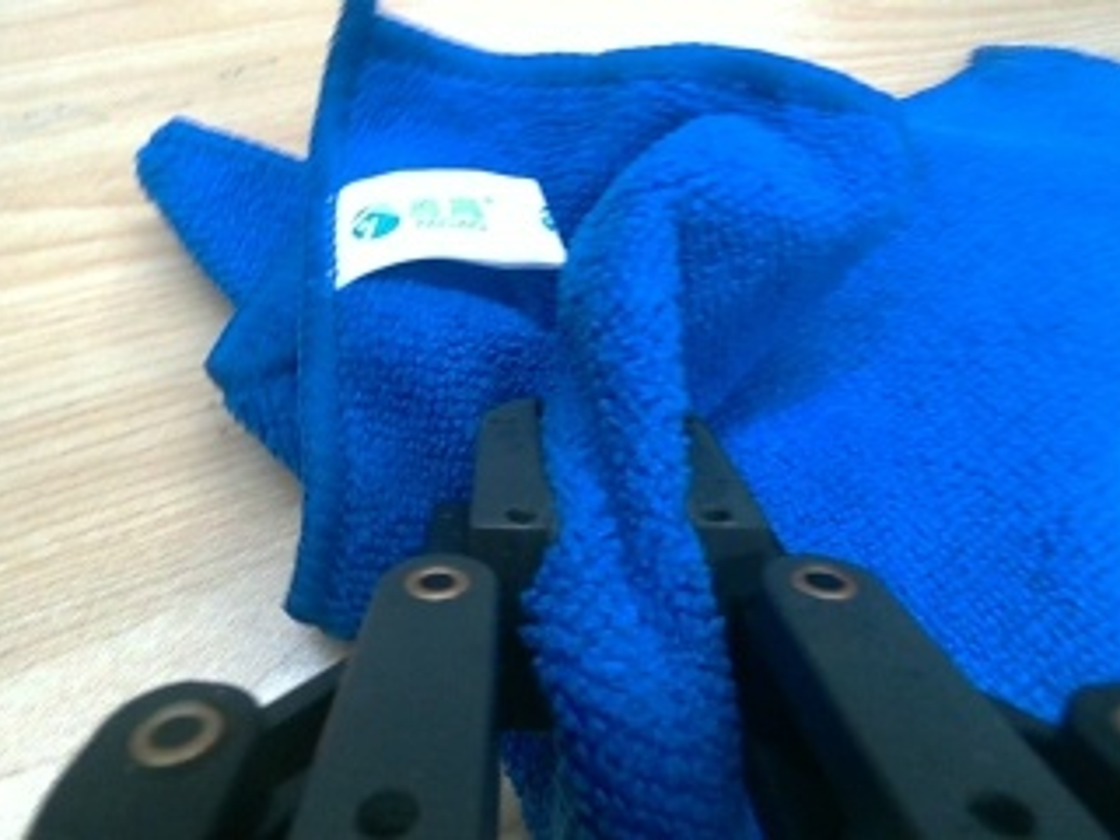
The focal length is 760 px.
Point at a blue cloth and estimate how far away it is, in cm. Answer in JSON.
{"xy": [743, 351], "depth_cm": 10.4}
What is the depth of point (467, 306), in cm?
10.6
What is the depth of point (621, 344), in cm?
8.9
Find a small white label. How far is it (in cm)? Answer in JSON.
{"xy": [446, 222], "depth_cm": 11.1}
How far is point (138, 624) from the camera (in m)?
0.114
